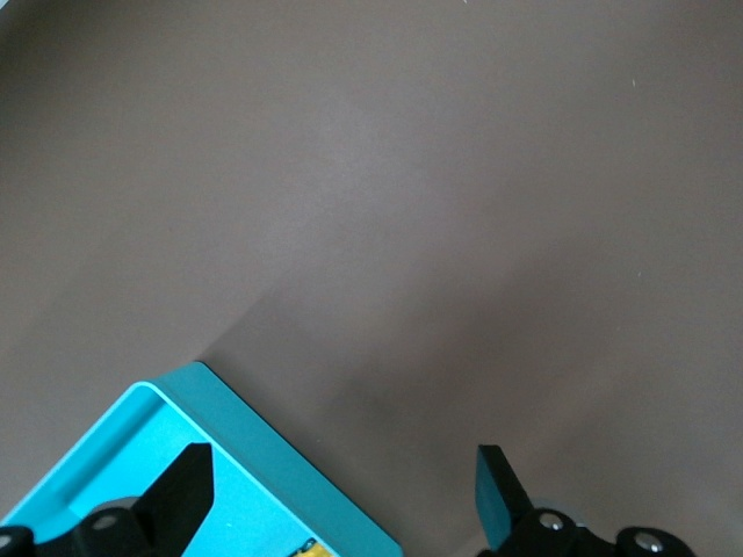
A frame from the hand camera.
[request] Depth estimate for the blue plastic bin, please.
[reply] About 18.3 inches
